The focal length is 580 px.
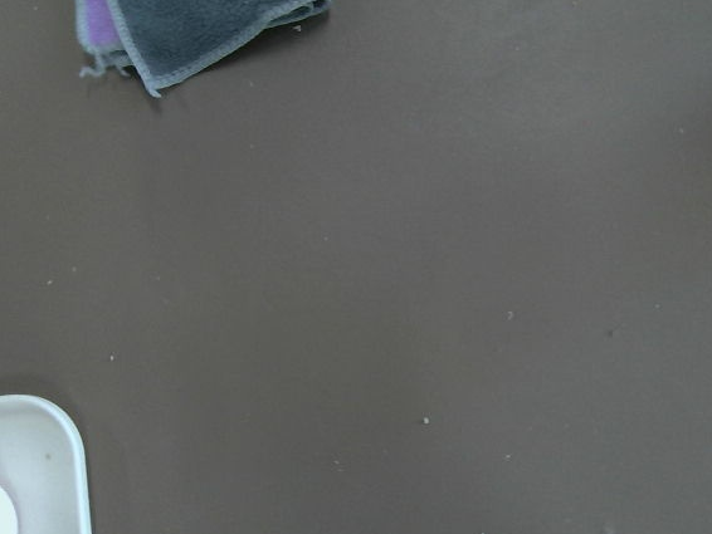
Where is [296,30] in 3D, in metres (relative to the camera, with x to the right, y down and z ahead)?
(-0.031, -0.122, 0.301)

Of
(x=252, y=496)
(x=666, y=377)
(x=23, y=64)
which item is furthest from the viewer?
(x=23, y=64)

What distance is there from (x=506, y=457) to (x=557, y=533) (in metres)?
0.042

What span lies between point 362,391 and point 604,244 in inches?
5.41

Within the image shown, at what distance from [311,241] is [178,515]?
0.512 ft

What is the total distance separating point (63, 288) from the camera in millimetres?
310

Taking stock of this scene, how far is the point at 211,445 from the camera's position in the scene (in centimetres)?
29.7

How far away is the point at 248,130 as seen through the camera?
0.301m

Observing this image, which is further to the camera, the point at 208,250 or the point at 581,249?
the point at 208,250

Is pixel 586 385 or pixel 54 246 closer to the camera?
pixel 586 385

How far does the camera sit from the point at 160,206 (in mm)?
305

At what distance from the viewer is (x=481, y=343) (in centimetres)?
28.3

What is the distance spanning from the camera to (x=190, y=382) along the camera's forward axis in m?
0.300

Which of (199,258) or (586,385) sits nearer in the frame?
(586,385)

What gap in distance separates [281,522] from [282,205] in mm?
160

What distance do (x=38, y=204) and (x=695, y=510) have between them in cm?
36.3

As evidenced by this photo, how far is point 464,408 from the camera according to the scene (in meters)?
0.283

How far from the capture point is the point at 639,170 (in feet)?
0.912

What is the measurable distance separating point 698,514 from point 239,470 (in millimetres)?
221

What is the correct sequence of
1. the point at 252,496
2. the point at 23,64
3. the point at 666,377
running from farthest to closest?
the point at 23,64 > the point at 252,496 > the point at 666,377

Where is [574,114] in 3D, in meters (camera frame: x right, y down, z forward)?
(0.106, -0.074, 0.282)

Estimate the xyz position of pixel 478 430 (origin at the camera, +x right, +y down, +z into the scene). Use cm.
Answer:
(6.0, 8.0, 28.2)

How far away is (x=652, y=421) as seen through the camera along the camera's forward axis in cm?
27.3
